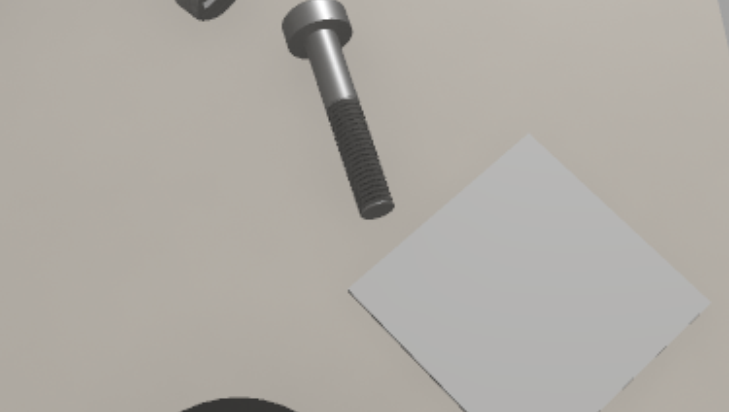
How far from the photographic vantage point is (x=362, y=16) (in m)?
0.33

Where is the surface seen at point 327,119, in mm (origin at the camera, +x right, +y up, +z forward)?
(-10, 24, 312)

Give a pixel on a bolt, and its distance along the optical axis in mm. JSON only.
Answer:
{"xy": [321, 49], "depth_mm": 305}

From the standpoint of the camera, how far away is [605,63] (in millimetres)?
318

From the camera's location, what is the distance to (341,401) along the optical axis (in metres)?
0.28

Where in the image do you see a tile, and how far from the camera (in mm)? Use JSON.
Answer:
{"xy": [529, 302], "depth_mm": 287}

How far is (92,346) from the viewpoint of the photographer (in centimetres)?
28.6

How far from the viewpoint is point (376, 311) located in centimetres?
28.6

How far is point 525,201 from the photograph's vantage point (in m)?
0.30

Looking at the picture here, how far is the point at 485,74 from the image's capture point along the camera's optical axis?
1.041 feet

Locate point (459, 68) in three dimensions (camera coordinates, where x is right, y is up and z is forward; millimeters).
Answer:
(28, 40, 318)

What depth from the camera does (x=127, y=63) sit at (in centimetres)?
32.1
